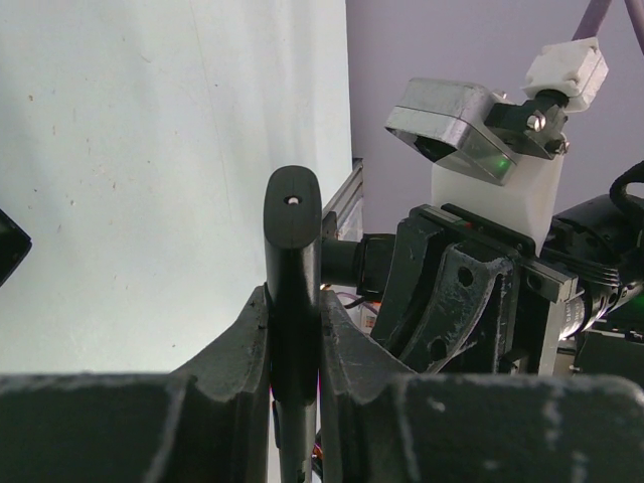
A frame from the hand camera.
**Say which is more distant from the camera: point [426, 220] or point [381, 128].**
Point [381, 128]

**Can you see whether point [350, 323] or point [414, 168] is farther from the camera?**
Point [414, 168]

**Say which is nearer to the lens: point [111, 306] or point [584, 292].**
Point [584, 292]

**From this vantage point, how far off is point [86, 360]? Round it.**
About 0.25 m

**need distance point [86, 360] to point [426, 220]
Round it.**
About 0.21 m

